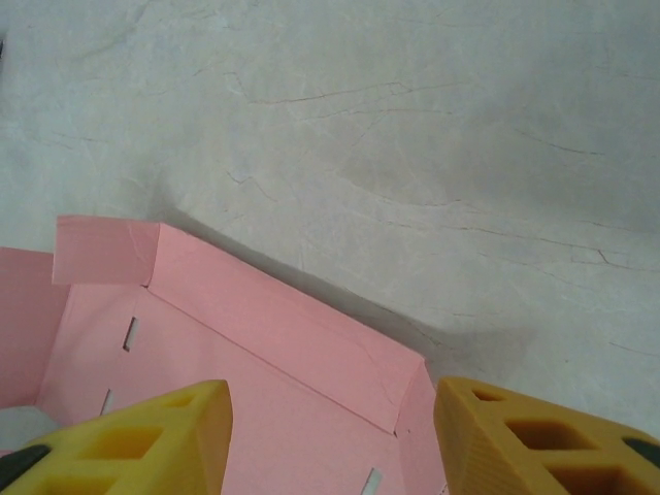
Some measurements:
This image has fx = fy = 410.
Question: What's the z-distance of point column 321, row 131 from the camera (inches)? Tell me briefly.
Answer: In camera coordinates, point column 321, row 131 has a depth of 7.3 in.

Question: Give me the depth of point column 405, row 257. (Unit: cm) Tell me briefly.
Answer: Point column 405, row 257 sits 17.0 cm from the camera.

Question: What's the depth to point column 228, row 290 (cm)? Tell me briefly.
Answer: Point column 228, row 290 is at a depth of 20.1 cm.

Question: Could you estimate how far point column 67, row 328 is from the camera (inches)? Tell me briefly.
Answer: The depth of point column 67, row 328 is 9.4 in.

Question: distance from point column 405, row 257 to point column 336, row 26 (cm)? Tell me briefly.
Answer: Point column 405, row 257 and point column 336, row 26 are 11.0 cm apart.

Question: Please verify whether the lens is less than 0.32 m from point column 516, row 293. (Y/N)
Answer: Y.

